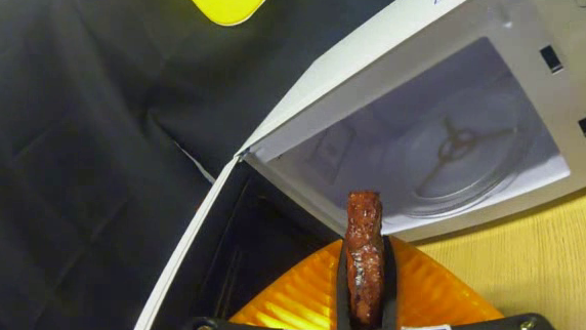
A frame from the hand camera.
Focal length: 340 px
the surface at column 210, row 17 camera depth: 0.707 m
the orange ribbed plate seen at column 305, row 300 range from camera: 0.102 m
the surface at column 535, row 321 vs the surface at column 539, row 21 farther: the surface at column 539, row 21
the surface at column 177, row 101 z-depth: 0.909 m
